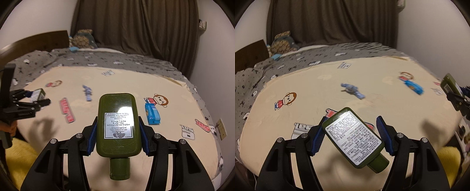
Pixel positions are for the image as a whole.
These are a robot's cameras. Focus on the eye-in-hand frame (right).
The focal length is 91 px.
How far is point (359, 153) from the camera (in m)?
0.069
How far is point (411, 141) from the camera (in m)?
0.063
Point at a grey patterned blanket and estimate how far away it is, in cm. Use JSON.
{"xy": [279, 66], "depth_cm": 65.0}
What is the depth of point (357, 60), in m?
0.565
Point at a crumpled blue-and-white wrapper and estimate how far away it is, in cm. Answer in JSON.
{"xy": [353, 90], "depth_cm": 30.9}
